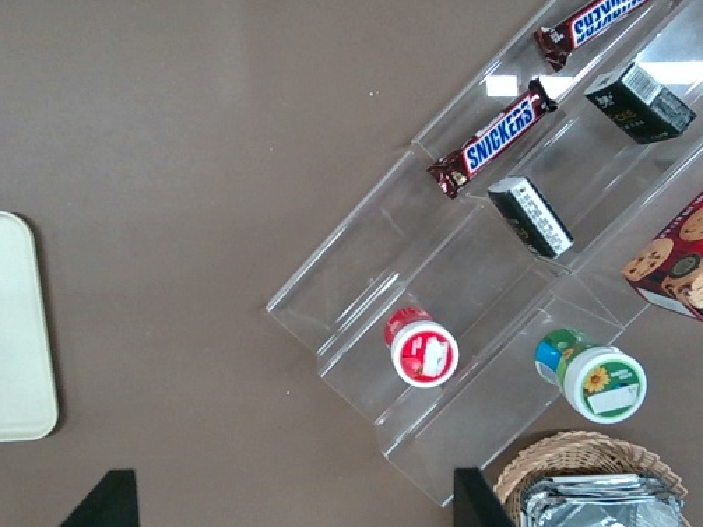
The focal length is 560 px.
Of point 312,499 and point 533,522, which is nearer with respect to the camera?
point 533,522

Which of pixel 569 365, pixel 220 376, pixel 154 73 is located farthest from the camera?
pixel 220 376

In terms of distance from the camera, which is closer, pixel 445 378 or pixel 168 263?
pixel 445 378

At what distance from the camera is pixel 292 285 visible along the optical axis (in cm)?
60.0

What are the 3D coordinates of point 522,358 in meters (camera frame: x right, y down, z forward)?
(0.160, 0.089, 0.523)

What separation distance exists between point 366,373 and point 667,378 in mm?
335

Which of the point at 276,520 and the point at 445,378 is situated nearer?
the point at 445,378

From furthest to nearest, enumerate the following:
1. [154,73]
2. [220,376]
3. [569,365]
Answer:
1. [220,376]
2. [154,73]
3. [569,365]

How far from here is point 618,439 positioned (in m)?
0.618

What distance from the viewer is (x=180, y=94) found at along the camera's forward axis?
57.8 cm

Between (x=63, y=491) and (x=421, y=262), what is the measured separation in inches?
19.41

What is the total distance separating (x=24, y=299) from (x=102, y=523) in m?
0.576

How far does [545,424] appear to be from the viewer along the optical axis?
635mm

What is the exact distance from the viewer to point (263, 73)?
0.577 metres

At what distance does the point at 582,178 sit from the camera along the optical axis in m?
0.588

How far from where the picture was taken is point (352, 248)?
59.8 cm

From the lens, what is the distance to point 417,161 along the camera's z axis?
58.5 cm

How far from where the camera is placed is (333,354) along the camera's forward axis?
586 millimetres

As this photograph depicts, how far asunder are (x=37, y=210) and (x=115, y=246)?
0.090 metres

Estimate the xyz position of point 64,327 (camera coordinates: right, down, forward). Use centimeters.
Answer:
(-31.9, 7.2, 60.9)

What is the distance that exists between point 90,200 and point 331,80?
0.945ft

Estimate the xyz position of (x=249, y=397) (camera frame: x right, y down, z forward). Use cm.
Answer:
(-11.6, 15.2, 62.0)

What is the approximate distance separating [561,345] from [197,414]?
403 millimetres
